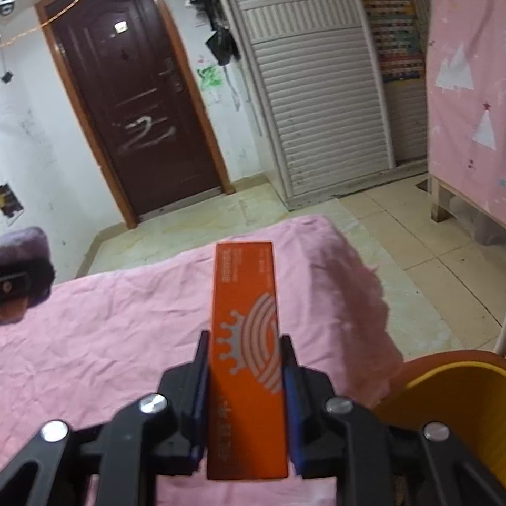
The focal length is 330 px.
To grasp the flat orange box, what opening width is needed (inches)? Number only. 0.9
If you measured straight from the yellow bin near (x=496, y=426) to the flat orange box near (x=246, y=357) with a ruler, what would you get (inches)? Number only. 14.1
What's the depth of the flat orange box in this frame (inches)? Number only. 4.0
